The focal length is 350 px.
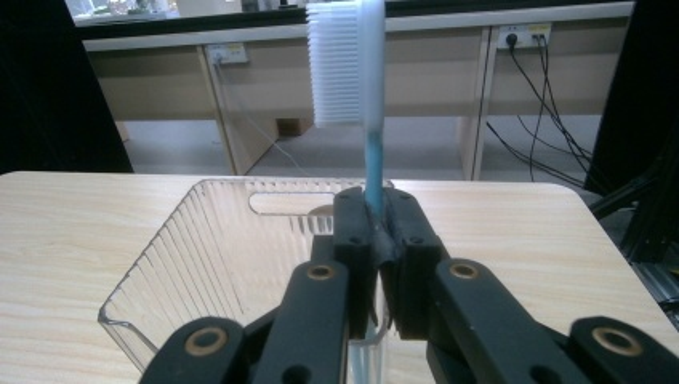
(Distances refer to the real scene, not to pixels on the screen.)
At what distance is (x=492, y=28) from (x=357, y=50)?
1.417 metres

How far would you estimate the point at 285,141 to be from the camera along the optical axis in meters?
2.224

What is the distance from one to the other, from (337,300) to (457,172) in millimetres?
1789

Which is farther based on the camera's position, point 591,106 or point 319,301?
point 591,106

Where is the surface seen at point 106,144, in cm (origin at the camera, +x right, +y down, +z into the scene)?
(-87.2, -17.6, 129.6)

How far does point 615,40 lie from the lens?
119.6cm

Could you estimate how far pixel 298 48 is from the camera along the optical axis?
1.445 meters

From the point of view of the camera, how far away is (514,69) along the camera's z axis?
131.3cm

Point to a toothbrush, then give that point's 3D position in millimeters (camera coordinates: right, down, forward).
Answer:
[364, 88], at (6, -26, 86)

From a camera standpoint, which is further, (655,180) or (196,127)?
(196,127)

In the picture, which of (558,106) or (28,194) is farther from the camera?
(558,106)

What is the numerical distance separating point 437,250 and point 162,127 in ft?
9.954

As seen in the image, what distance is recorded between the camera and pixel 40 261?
33.7 cm

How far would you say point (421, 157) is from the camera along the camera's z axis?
75.23 inches

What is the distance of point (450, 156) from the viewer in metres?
1.895

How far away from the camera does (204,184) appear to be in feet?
0.633

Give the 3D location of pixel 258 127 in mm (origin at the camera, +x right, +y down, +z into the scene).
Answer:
(-449, -361, 1944)

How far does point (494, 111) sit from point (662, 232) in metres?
0.682
